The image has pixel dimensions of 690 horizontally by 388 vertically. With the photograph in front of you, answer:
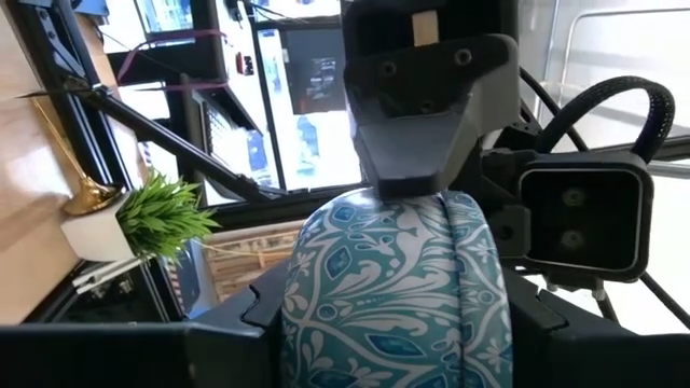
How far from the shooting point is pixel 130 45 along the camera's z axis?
75.2 centimetres

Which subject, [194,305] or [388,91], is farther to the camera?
[194,305]

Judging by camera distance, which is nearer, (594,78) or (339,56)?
(339,56)

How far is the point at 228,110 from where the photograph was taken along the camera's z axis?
3.324ft

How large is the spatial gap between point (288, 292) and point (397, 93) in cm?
8.1

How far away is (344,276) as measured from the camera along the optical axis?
64 mm

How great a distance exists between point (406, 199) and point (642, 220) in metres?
0.115

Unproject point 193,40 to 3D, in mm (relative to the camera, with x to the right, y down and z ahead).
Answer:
(-343, -348, 766)

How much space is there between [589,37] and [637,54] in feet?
1.325

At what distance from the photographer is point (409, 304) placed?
2.31 inches

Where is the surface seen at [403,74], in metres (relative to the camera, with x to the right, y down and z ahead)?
(0.019, -0.042, 0.120)

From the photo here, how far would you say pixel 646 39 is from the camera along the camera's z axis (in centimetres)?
194.4

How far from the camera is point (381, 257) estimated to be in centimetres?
6.4

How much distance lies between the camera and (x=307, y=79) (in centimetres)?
107.8

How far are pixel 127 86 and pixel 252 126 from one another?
0.492 m

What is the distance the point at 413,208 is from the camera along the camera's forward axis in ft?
0.237

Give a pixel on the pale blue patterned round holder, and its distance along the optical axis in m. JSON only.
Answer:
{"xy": [394, 282], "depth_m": 0.061}

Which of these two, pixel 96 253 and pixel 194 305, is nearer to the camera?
pixel 96 253
